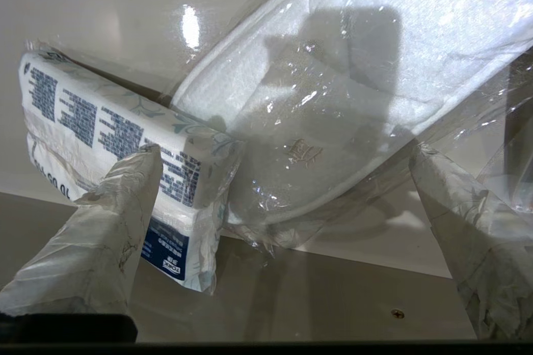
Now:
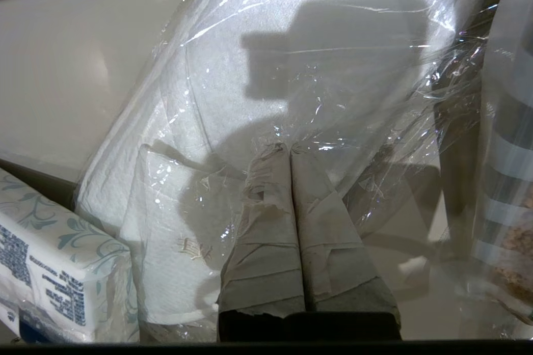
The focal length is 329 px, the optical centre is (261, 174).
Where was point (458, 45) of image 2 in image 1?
out of view
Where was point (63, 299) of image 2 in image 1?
[175, 180]
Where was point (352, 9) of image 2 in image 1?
out of view
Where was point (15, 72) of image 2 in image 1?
out of view
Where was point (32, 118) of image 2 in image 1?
[132, 23]
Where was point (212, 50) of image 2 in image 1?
out of view
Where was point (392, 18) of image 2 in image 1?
out of view
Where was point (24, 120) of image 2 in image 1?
[122, 25]
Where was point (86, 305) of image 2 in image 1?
[198, 186]
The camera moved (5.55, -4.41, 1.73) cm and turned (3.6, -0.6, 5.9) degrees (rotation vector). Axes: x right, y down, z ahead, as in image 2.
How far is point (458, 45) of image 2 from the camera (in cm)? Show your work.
In image 1: out of view, so can't triangulate
Depth by eye ≈ 11.9 cm
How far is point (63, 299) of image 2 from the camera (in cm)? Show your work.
In image 1: (175, 180)
Lens distortion: small
Without the rotation = (175, 180) rotated by (-3.6, 0.6, -5.9) degrees = (180, 209)
Disparity in x = 180 - 63 = 117 px
Pixels from centre = 180 - 261 = -81 px
Depth = (focal length · move right - pixels from centre · move ahead) / disparity = (329 · 5.55 - (-81) · 1.73) / 117 = (1825.95 - (-140.13)) / 117 = 1966.08 / 117 = 16.8 cm
